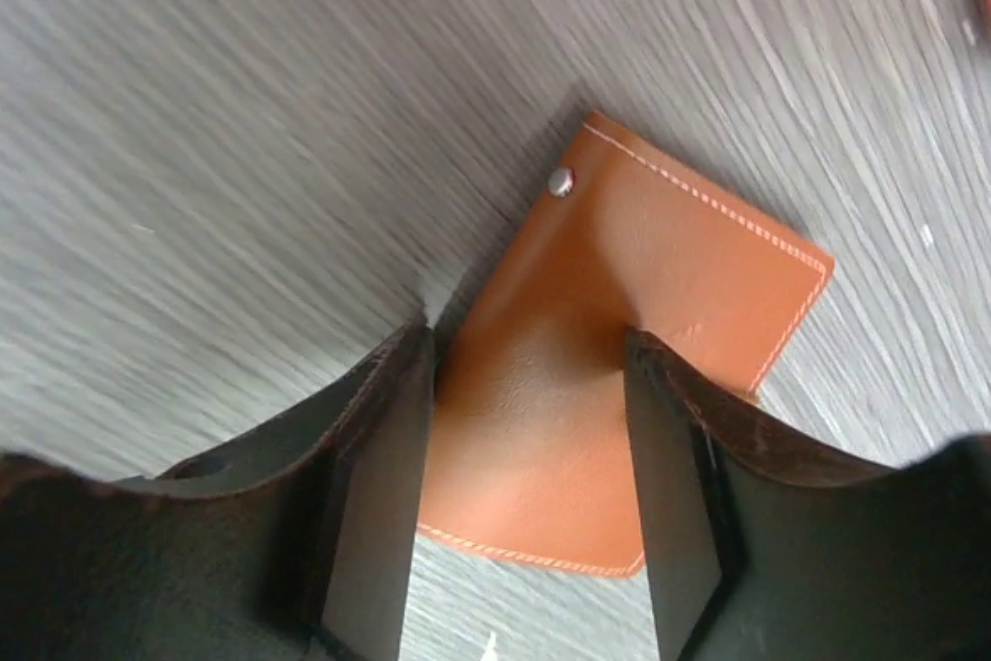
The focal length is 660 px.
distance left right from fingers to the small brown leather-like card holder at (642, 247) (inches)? 1.0 in to the right
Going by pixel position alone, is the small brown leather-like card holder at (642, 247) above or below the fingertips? above
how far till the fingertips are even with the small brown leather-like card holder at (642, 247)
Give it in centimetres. 1.3 cm
